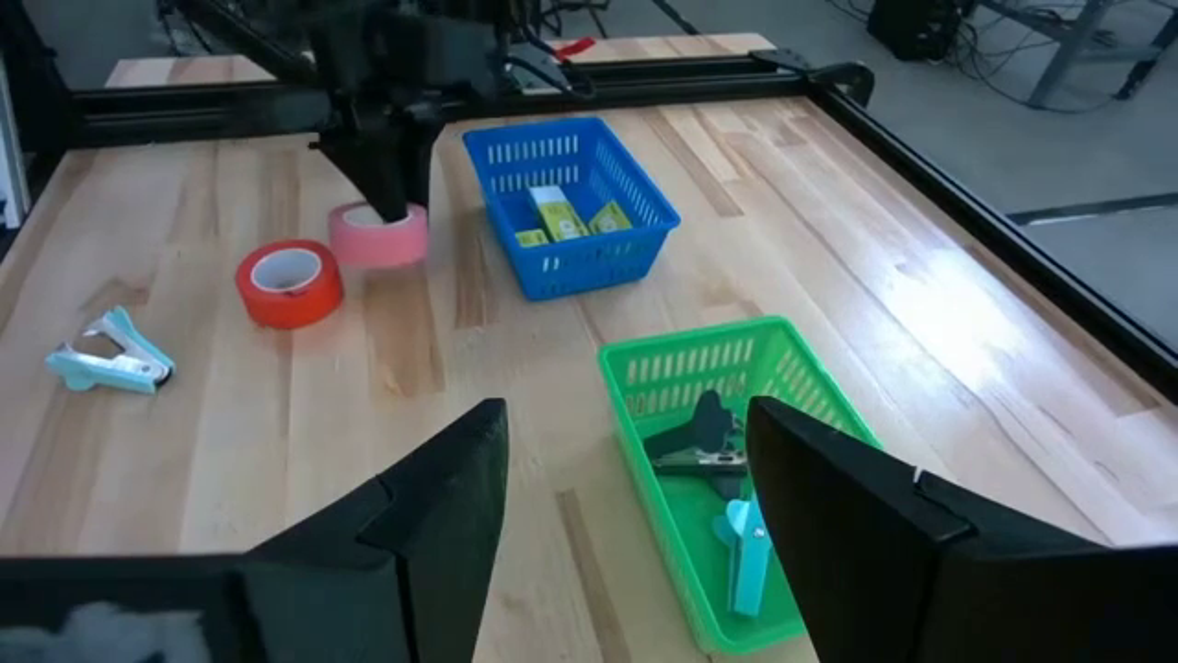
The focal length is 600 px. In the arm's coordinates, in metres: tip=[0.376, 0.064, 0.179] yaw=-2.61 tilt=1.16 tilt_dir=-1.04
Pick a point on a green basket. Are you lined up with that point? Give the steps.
Green basket: at (746, 360)
Going straight down, the gripper lands: below the picture
Error right in the picture ≈ 0.082 m
Error up in the picture ≈ 0.169 m
Picture right, in the arm's axes = (cos(yaw), sin(yaw)) = (cos(-2.61), sin(-2.61)) = (-0.862, -0.507)
Picture up, in the arm's axes = (-sin(yaw), cos(yaw)) = (0.507, -0.862)
Move = error right × picture right + error up × picture up = 0.082 × (-0.862, -0.507) + 0.169 × (0.507, -0.862) = (0.015, -0.187) m
Target = tip + move = (0.376, 0.064) + (0.015, -0.187) = (0.391, -0.123) m
Distance to move = √(0.015² + (-0.187)²) = 0.188 m
Lined up (within 0.02 m)? 0.188 ≥ 0.02, so no
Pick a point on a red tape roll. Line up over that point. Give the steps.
Red tape roll: at (288, 275)
Going straight down, the gripper lands: below the picture
Error right in the picture ≈ -0.205 m
Error up in the picture ≈ 0.238 m
Picture right, in the arm's axes = (cos(yaw), sin(yaw)) = (cos(-2.61), sin(-2.61)) = (-0.862, -0.507)
Picture up, in the arm's axes = (-sin(yaw), cos(yaw)) = (0.507, -0.862)
Move = error right × picture right + error up × picture up = -0.205 × (-0.862, -0.507) + 0.238 × (0.507, -0.862) = (0.297, -0.101) m
Target = tip + move = (0.376, 0.064) + (0.297, -0.101) = (0.673, -0.037) m
Distance to move = √(0.297² + (-0.101)²) = 0.314 m
Lined up before moving (within 0.02 m)? 0.314 ≥ 0.02, so no
